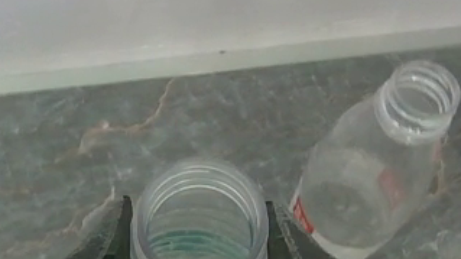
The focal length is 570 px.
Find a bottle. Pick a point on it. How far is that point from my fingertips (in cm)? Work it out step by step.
Where the fingertips would meet: pixel (202, 217), depth ≈ 14.9 cm
Bottle: pixel (372, 170), depth ≈ 27.2 cm
Ahead = object depth - fingertip depth = 27.2 - 14.9 = 12.3 cm
Right of the fingertips ≈ 8.0 cm
Down from the fingertips ≈ -0.6 cm
Total distance = √(ahead² + right² + down²) = √(12.3² + 8.0² + (-0.6)²) = 14.7 cm
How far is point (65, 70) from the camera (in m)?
0.500
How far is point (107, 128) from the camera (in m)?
0.474
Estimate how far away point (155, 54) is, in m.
0.515
